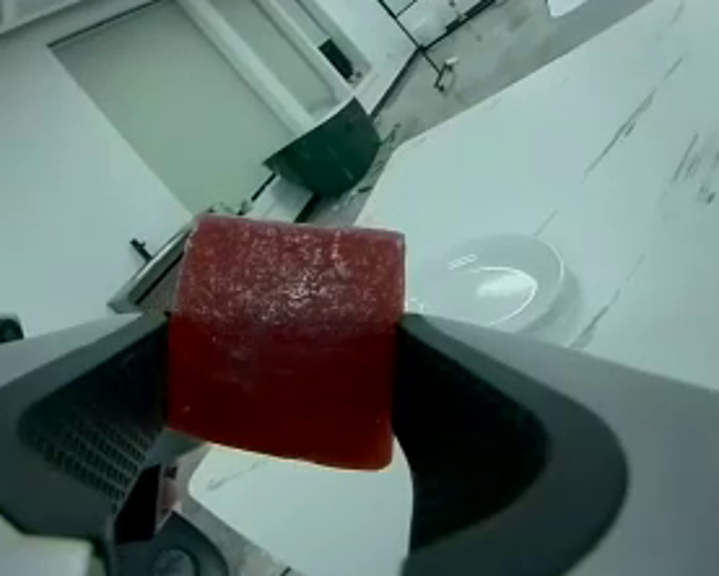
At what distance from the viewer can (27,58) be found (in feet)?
6.041

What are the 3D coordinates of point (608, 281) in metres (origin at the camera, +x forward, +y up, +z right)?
(0.299, -0.007, 0.193)

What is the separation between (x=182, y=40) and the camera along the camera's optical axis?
9.709ft

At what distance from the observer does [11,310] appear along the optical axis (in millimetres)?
1914

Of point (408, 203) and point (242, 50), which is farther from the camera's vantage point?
point (242, 50)

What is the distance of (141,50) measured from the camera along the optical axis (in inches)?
104.45

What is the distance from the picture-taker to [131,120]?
8.554ft

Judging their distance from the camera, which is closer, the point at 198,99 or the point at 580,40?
the point at 580,40

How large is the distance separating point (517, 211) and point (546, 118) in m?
0.180

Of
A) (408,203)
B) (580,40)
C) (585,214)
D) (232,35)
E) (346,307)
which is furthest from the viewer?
(232,35)

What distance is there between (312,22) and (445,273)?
4682 mm

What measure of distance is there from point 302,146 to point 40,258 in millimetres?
2236

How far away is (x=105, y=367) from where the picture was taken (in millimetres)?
75

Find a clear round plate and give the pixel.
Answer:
(489, 281)

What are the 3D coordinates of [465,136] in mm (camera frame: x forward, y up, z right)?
(635, 247, 190)

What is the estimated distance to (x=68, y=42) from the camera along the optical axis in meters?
2.165

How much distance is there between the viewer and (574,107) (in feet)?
1.507

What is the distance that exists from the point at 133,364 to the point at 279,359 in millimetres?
34
